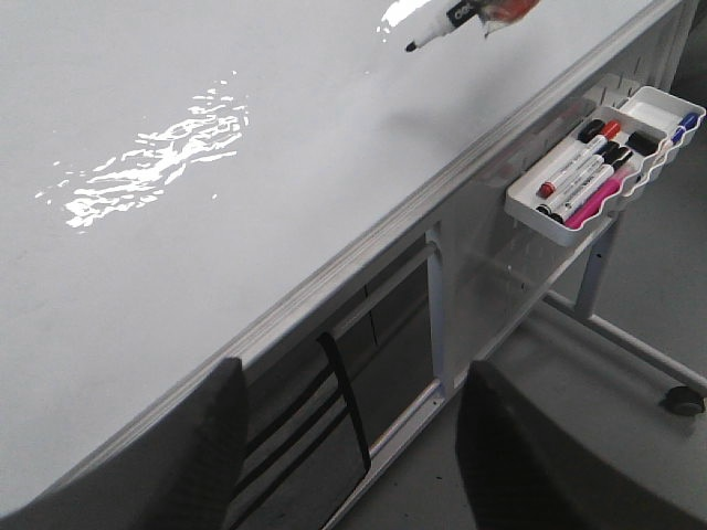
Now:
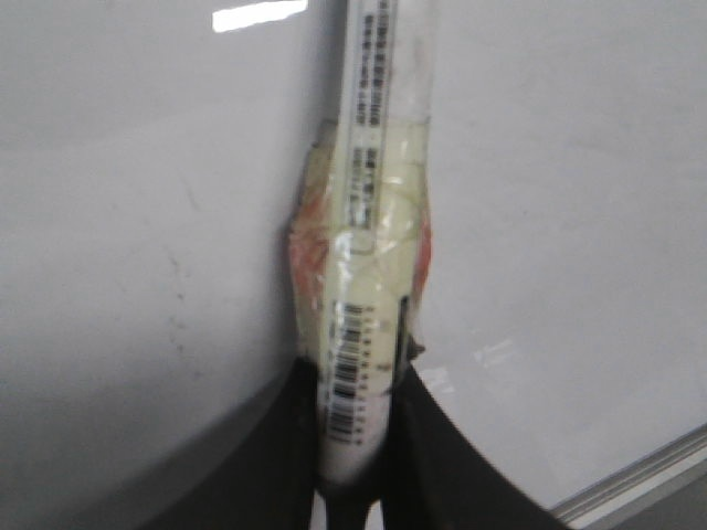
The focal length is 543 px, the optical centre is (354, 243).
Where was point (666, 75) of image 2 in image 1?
[161, 112]
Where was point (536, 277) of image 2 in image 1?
[143, 216]
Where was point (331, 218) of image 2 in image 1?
out of view
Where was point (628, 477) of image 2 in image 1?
[275, 312]
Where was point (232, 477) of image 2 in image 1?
on the gripper
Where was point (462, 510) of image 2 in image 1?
on the gripper
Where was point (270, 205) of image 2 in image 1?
out of view
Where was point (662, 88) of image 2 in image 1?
[162, 118]
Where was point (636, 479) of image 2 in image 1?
[281, 312]
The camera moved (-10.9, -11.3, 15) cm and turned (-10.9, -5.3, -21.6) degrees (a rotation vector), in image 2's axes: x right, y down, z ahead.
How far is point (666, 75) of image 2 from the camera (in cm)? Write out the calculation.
Same point in image 1: (161, 112)
Lens distortion: small
Without the rotation = (161, 112) rotated by (10.9, 5.3, 21.6) degrees = (286, -55)
Parallax in x = 286 - 666 = -380 px
Pixels from centre = 286 - 354 = -68 px
Depth = (focal length * move right - pixels from centre * move ahead) / parallax = (543 * (-10.9) - (-68) * 15) / (-380) = (-5918.7 - (-1020)) / (-380) = -4898.7 / (-380) = 12.9 cm
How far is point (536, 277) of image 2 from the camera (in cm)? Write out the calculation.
Same point in image 1: (143, 216)
Lens distortion: small
Without the rotation = (143, 216) rotated by (10.9, 5.3, 21.6) degrees = (235, 47)
Parallax in x = 235 - 536 = -301 px
Pixels from centre = 235 - 354 = -119 px
Depth = (focal length * move right - pixels from centre * move ahead) / parallax = (543 * (-10.9) - (-119) * 15) / (-301) = (-5918.7 - (-1785)) / (-301) = -4133.7 / (-301) = 13.7 cm
